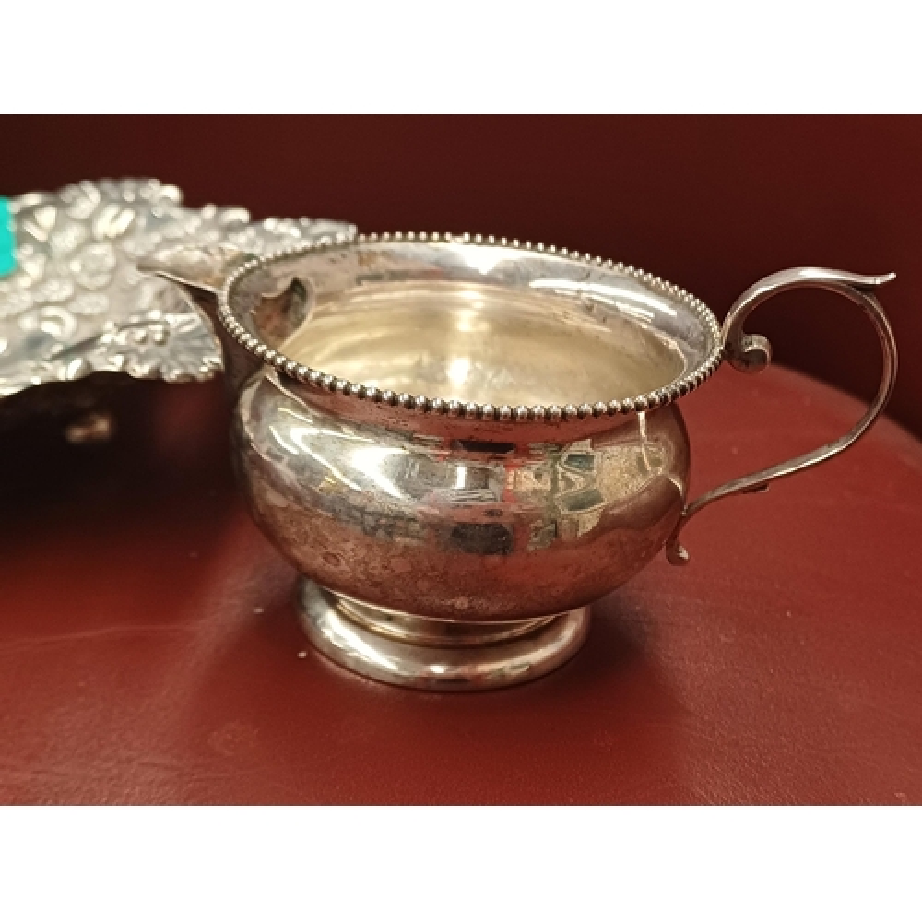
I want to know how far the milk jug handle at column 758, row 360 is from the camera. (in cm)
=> 29.0cm
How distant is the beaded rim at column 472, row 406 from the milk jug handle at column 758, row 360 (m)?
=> 0.056m
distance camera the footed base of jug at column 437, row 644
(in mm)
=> 301mm
